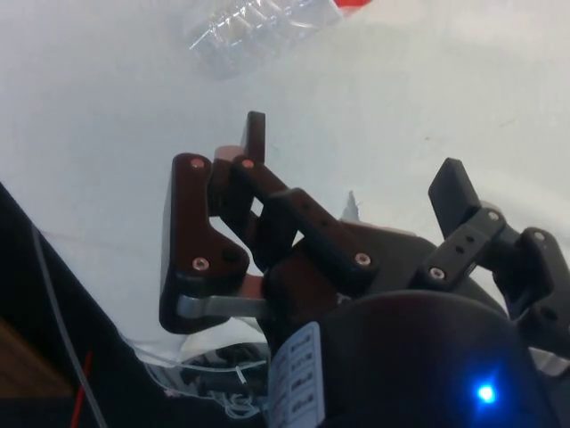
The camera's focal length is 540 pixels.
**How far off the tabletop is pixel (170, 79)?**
0.0 cm

